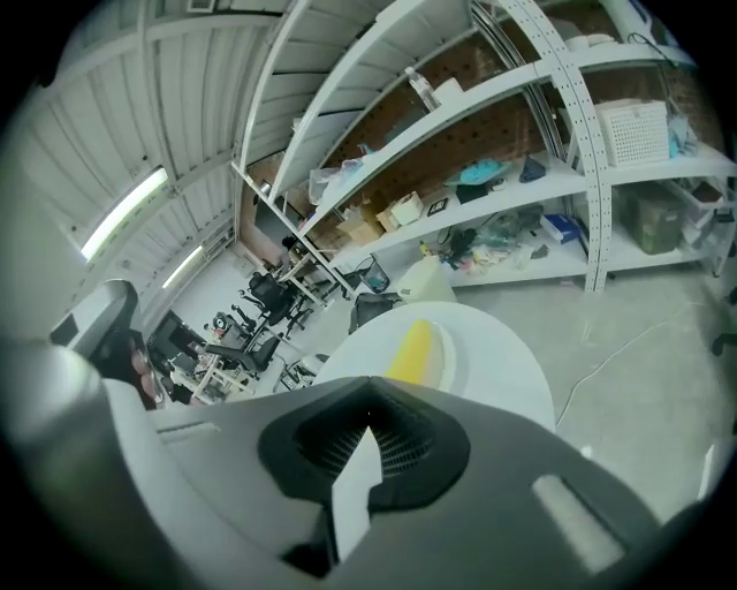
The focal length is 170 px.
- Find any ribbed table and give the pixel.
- not visible
